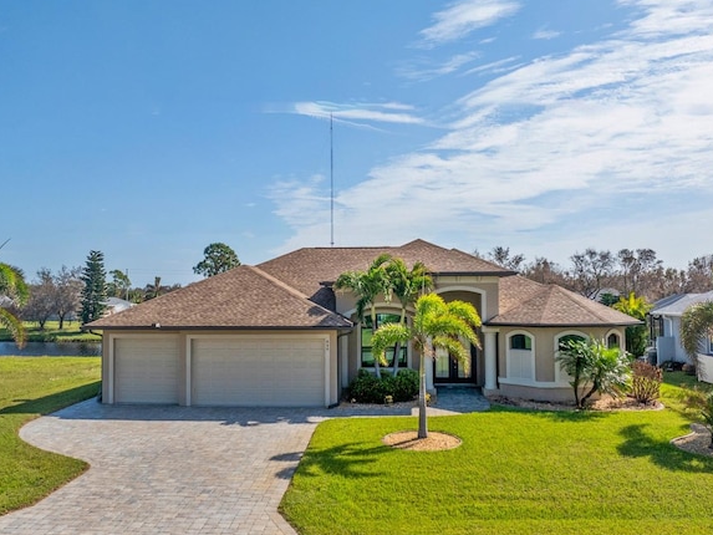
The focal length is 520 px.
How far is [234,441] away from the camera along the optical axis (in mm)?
12607

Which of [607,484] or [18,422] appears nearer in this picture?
[607,484]

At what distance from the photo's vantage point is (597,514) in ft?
27.0

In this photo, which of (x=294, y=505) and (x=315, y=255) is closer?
(x=294, y=505)

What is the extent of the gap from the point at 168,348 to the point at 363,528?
1122 centimetres

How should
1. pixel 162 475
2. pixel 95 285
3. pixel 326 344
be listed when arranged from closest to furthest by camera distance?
1. pixel 162 475
2. pixel 326 344
3. pixel 95 285

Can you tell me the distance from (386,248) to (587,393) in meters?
10.3

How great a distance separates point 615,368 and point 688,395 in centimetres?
355

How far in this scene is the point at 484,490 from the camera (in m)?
9.14

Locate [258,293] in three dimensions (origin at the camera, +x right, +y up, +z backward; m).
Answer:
(-3.48, -0.91, -18.33)

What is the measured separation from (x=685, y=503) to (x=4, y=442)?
14.3m

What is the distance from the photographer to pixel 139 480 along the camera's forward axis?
32.4 ft

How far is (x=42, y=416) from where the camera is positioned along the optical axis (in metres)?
15.1

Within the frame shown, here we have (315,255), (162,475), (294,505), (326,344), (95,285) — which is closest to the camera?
(294,505)

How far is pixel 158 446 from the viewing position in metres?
12.2

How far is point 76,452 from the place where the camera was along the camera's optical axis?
1167cm

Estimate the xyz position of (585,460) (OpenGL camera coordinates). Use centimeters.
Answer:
(461, -390, -1055)

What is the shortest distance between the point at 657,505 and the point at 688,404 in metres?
4.22

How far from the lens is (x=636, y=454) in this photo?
1096 centimetres

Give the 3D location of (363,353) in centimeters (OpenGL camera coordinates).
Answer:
(27, -318, -1911)

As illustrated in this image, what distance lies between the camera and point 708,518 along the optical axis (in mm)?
8015

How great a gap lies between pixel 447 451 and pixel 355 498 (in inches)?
120

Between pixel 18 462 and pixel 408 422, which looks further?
pixel 408 422
